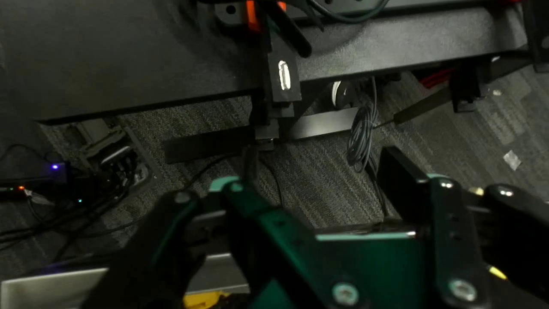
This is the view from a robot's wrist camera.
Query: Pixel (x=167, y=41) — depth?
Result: It's about 10.8 inches away.
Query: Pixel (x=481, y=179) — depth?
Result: It's about 49.7 inches away.
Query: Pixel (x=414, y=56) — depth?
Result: It's about 12.6 inches away.
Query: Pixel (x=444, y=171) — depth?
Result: It's about 49.1 inches away.
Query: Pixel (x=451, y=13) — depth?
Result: It's about 13.1 inches away.
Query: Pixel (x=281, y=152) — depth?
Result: It's about 45.5 inches away.
